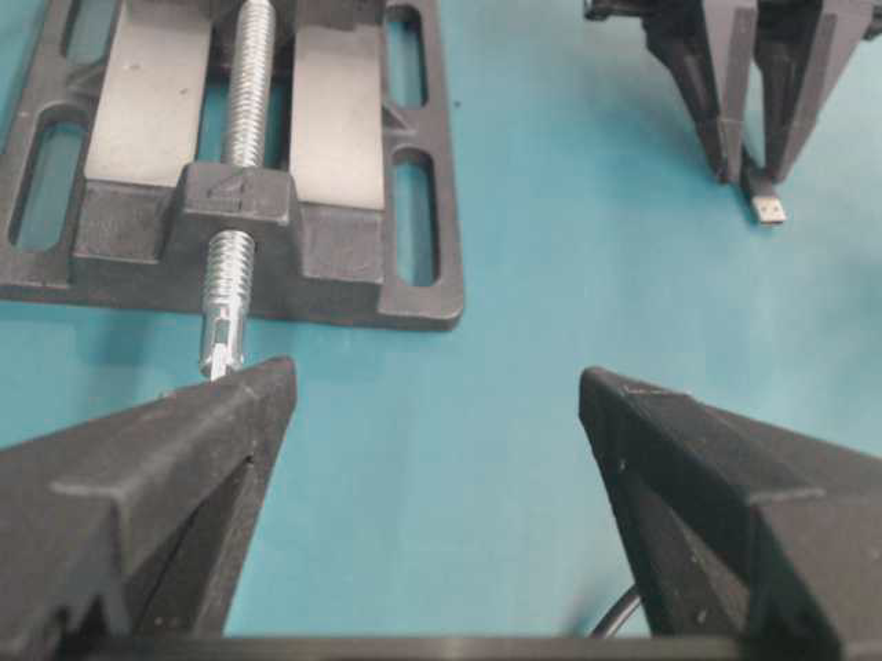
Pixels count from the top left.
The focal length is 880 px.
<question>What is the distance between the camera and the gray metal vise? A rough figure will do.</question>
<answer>about 29 cm</answer>
